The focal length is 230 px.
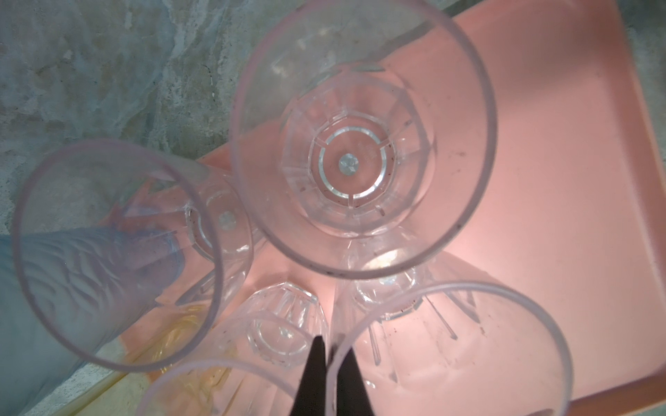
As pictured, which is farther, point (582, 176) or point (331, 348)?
point (582, 176)

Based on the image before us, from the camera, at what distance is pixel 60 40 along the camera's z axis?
0.170 meters

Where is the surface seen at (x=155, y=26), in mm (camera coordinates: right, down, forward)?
(-122, -122, 164)

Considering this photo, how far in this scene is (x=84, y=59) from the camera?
6.73 inches

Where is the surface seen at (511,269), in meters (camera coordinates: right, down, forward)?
(0.128, 0.038, 0.164)

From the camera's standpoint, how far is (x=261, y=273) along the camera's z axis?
180mm

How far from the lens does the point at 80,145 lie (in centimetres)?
17.8

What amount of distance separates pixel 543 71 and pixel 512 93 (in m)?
0.021

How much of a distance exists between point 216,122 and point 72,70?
11.5cm

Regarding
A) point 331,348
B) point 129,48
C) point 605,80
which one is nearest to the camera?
point 331,348

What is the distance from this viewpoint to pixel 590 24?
0.138m

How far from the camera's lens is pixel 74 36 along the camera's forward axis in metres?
0.169

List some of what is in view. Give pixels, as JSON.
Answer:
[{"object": "clear glass", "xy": [450, 286]}]

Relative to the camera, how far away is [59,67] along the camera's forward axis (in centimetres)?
17.3

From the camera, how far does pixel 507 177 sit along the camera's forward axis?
156mm

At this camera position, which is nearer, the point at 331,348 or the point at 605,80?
the point at 331,348

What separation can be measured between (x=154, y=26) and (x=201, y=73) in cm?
4.4

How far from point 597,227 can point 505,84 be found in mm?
108
